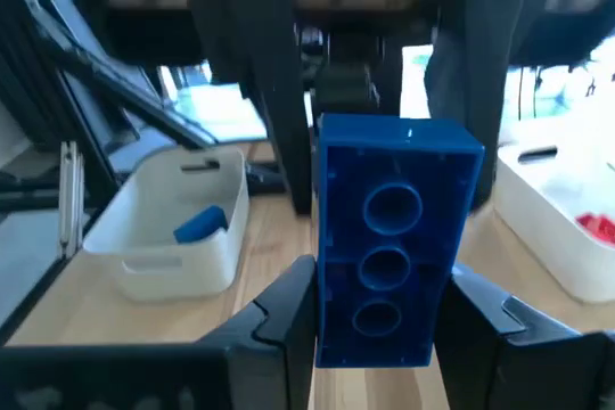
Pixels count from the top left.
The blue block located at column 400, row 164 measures 31 millimeters across.
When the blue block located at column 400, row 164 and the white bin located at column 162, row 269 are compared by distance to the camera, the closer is the blue block.
